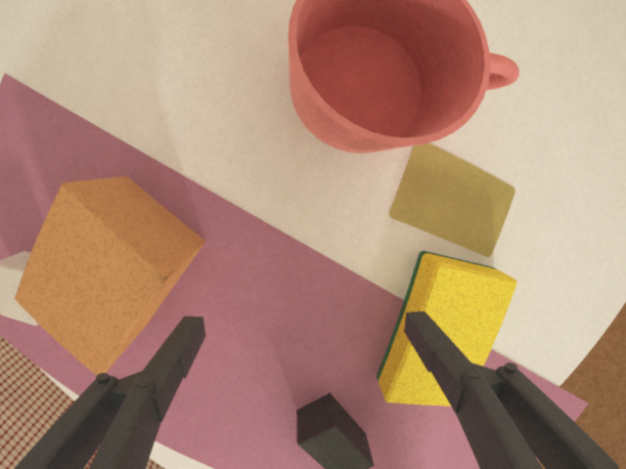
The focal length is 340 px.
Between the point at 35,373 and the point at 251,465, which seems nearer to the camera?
the point at 251,465

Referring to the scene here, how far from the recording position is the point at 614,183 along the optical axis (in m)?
0.219

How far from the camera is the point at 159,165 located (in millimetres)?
196

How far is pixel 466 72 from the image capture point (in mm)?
135

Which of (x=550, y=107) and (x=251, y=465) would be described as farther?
(x=251, y=465)

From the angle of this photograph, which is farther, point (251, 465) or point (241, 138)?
point (251, 465)

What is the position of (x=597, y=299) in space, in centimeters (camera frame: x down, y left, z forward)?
(6.1, -27.1, 24.0)

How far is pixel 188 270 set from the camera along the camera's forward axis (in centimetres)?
21.0

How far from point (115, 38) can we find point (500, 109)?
27.0cm

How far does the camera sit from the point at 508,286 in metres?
0.193

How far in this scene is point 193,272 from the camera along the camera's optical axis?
21.0 cm

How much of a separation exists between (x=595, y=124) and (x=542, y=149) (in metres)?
0.074

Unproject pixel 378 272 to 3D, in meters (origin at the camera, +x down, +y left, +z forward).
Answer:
(0.025, -0.043, 0.219)

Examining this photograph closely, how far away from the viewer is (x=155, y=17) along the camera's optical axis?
0.176m

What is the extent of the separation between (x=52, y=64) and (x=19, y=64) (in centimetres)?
4.0

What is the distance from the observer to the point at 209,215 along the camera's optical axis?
204 millimetres

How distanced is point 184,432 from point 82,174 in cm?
21.9
